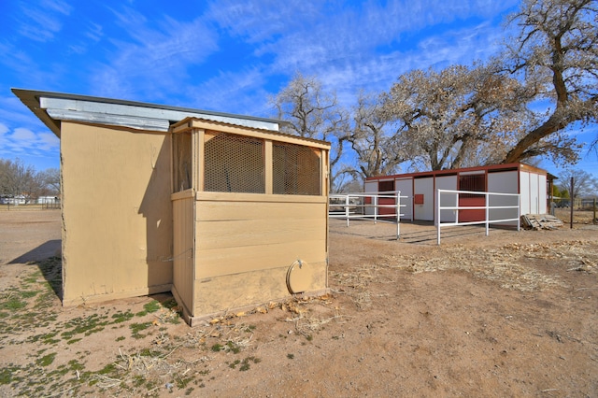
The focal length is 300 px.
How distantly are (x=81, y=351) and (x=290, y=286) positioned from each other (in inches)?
79.8

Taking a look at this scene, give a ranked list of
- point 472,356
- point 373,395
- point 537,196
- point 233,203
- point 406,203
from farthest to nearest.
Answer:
point 406,203
point 537,196
point 233,203
point 472,356
point 373,395

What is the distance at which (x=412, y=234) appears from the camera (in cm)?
904

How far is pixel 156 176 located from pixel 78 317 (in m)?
1.82

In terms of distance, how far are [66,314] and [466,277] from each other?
5126 mm

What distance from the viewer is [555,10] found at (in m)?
13.5

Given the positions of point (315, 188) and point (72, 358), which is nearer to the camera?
point (72, 358)

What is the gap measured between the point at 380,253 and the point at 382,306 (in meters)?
3.10

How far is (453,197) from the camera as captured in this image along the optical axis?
1325 centimetres

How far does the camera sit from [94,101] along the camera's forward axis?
12.2 ft

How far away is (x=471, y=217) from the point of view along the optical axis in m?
12.5

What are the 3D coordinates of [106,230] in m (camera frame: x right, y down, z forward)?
(-2.41, 0.39, 3.73)

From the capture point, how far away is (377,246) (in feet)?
23.6

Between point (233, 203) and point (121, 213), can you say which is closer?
point (233, 203)

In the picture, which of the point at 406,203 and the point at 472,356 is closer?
the point at 472,356

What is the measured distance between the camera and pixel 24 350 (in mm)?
2484

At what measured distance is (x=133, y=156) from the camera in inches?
153

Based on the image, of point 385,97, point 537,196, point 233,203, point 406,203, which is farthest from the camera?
point 385,97

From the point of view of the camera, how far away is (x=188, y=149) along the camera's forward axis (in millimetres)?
3508

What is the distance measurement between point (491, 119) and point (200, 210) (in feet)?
60.0

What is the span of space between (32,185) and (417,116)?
68442mm

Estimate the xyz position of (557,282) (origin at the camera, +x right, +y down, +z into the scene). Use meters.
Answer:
(3.44, 1.11, 3.97)

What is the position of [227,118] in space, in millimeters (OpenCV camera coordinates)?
(-1071, -1211, 4477)
